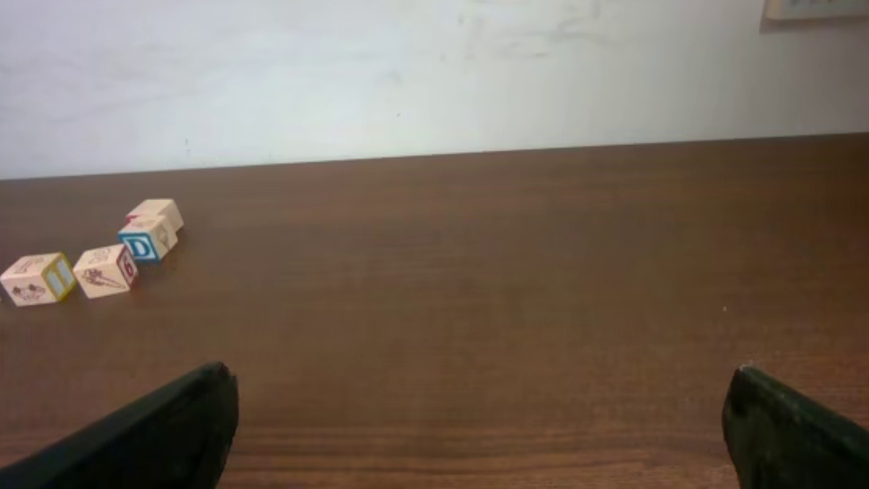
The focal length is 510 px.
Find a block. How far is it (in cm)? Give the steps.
Position in the image: (107, 268)
Endpoints: (100, 249), (111, 295)
Apparent span = √((111 − 100)² + (295 − 249)²) = 47 px
Real span ≈ 3.9 cm
Distance = focal length × real span ÷ apparent span = 510 × 3.9 ÷ 47 = 42.3 cm
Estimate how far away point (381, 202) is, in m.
0.535
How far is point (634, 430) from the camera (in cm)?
28.1
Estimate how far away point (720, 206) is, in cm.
49.1
